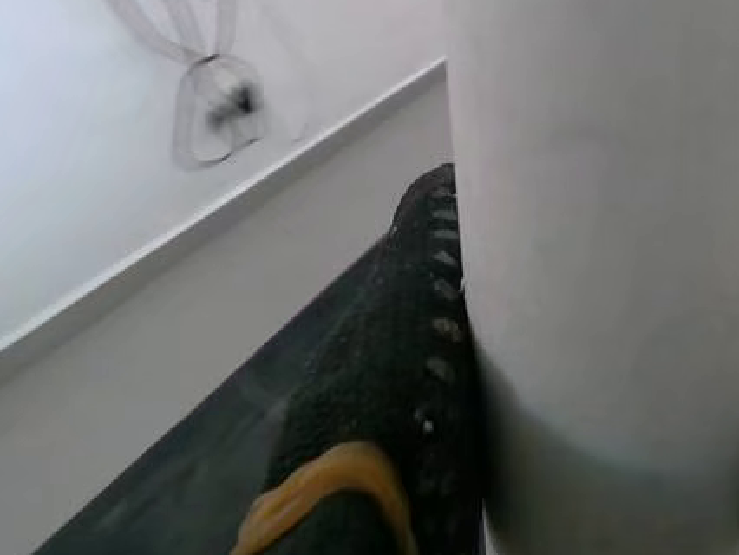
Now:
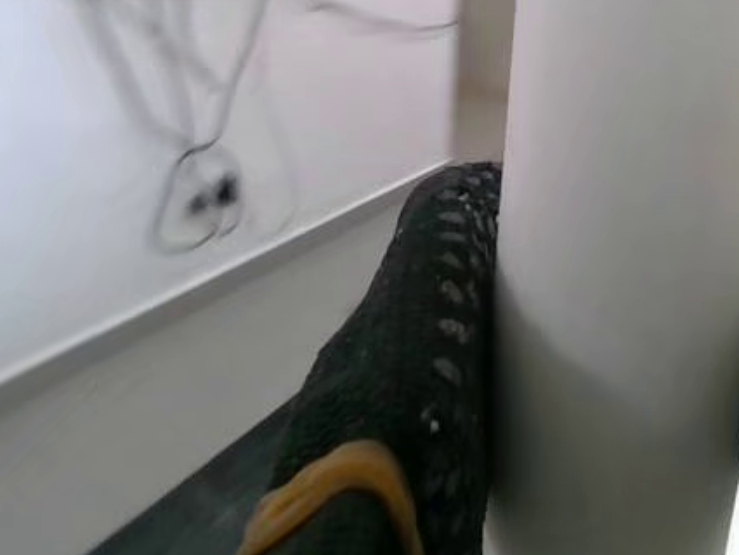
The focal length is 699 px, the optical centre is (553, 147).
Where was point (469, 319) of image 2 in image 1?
on the gripper
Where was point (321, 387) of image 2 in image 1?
on the gripper
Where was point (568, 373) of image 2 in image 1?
moved
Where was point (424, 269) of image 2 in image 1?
on the gripper
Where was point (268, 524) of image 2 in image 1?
on the gripper
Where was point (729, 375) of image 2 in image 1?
on the gripper
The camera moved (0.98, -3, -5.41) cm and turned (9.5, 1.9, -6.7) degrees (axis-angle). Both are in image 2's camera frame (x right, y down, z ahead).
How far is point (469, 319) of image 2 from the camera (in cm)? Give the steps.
In image 1: it moves with the camera, so can't triangulate
Estimated depth ≈ 6.6 cm
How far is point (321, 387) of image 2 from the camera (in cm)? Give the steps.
In image 1: it moves with the camera, so can't triangulate
Estimated depth ≈ 6.0 cm
